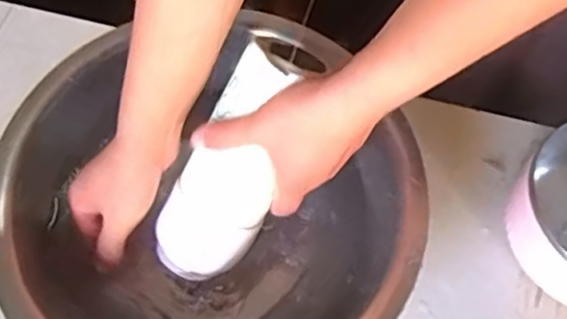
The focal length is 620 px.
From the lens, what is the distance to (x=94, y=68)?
1.696ft

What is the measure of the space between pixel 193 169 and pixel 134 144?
6.0cm

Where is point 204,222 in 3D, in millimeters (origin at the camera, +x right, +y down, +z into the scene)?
(-62, 49, 484)

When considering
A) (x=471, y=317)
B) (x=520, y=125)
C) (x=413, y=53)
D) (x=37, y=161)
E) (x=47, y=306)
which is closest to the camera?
(x=413, y=53)

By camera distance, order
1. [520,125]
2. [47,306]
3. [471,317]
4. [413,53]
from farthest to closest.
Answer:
[520,125], [471,317], [47,306], [413,53]

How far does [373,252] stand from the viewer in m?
0.498

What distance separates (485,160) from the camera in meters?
0.606

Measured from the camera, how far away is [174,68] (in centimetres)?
41.6

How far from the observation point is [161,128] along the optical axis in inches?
17.33

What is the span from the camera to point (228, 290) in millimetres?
480

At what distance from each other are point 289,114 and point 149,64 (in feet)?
0.335

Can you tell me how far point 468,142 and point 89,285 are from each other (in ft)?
1.221

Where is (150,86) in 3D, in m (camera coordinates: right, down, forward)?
(-0.092, -0.050, 0.419)

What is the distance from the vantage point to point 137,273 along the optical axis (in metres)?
0.506

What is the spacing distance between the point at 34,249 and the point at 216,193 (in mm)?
143

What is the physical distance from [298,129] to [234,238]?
0.124m

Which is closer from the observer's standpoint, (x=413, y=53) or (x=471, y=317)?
(x=413, y=53)

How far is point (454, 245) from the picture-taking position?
0.572 metres

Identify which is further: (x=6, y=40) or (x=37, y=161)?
(x=6, y=40)

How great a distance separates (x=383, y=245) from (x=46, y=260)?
0.847 feet

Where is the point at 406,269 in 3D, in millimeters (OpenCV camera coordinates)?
(83, 75, 445)

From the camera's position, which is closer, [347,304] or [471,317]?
[347,304]

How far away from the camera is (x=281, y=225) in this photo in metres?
0.503
